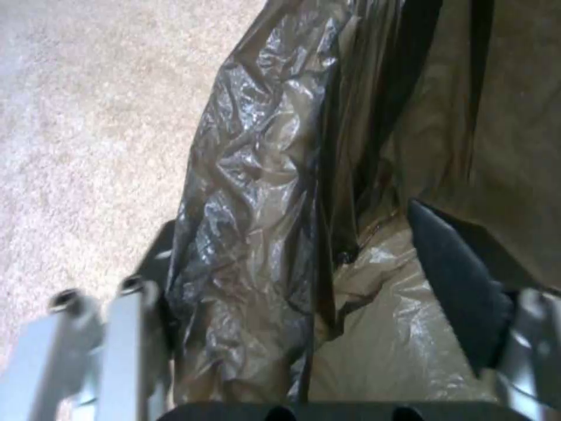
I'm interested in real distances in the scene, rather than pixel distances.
**How far apart, point to point, are the spot at pixel <27, 92> and the spot at pixel <42, 38>?**
3.1 inches

**What's the camera depth reading for the spot at pixel <130, 224>?**
13.9 inches

**Say the depth of the spot at pixel <36, 192>.**
14.5 inches

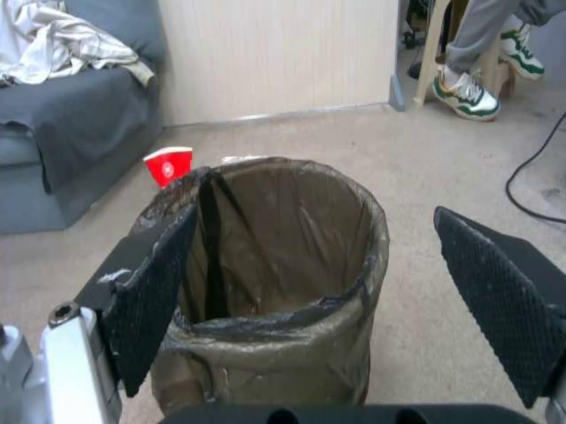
**How far apart, point to point, are the spot at pixel <83, 88> and the spot at pixel <58, 135>?**
7.1 inches

**What's the camera depth reading for the spot at pixel <266, 271>?**
17.4 inches

**Say the depth of the spot at pixel <58, 135>.**
29.5 inches

